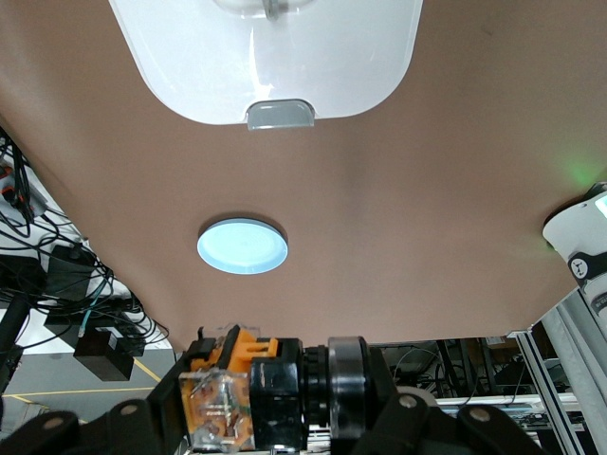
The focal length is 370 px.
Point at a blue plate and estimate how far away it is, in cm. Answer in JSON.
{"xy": [242, 246], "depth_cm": 77.8}
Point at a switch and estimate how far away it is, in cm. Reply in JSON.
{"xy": [254, 392], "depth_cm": 12.3}
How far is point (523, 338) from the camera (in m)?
1.30
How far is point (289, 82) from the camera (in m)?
0.33
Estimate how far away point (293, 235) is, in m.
0.76
